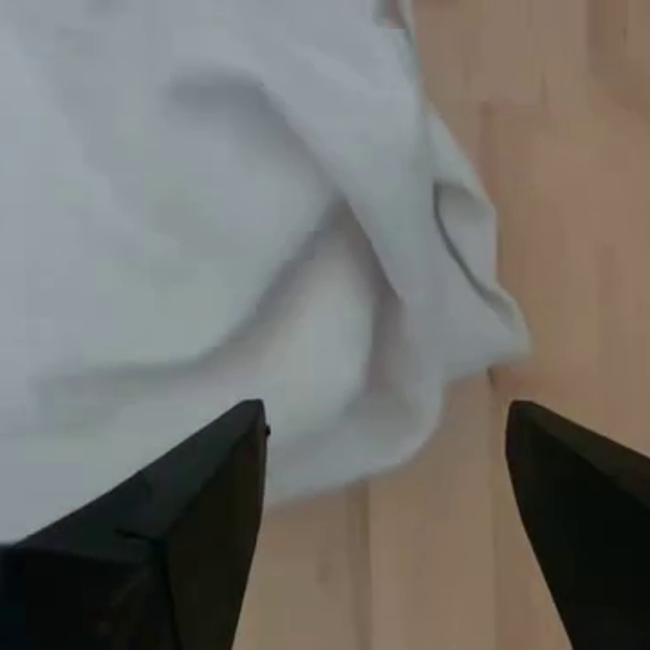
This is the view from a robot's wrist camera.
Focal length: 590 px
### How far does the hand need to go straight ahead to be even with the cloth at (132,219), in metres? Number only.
0.105

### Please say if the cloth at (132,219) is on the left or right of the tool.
left

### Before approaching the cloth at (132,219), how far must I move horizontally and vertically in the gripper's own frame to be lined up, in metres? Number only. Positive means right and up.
[-0.084, 0.023]

